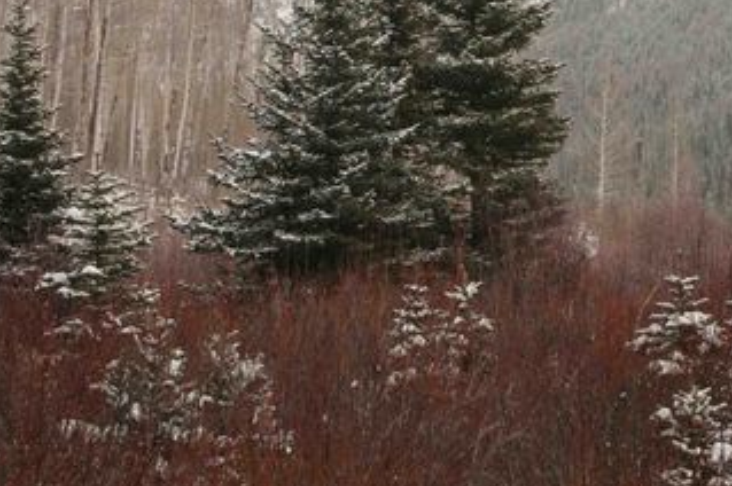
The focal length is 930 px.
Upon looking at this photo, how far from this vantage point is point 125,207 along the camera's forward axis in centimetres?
1186

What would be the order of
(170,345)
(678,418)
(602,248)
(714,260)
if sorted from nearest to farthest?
(678,418) < (170,345) < (714,260) < (602,248)

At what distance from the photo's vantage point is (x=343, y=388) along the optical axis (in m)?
6.75

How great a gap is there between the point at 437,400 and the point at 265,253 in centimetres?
878

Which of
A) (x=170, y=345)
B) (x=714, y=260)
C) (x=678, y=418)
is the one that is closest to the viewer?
(x=678, y=418)

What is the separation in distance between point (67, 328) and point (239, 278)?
6.70 meters

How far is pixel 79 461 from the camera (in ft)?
14.7

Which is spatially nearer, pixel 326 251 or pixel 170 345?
pixel 170 345

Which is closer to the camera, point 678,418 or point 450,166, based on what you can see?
point 678,418

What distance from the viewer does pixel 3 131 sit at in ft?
47.9

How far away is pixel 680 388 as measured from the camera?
8.79 meters

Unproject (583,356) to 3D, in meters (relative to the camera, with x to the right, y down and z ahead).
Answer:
(2.27, 1.19, 9.62)

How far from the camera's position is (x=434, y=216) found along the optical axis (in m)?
16.9

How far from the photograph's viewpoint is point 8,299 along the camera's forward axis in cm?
1080

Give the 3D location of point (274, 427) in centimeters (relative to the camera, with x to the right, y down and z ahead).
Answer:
(-57, 117, 624)

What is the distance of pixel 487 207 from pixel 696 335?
8.65 m

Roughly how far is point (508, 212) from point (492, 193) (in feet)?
1.57

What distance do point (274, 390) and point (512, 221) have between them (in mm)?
9968

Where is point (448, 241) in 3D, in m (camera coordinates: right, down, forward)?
(1.50, -0.02, 16.87)

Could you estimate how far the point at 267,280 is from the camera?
49.7ft

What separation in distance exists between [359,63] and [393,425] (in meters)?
10.6

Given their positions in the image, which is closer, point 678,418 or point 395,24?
point 678,418

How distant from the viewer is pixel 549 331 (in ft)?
34.6
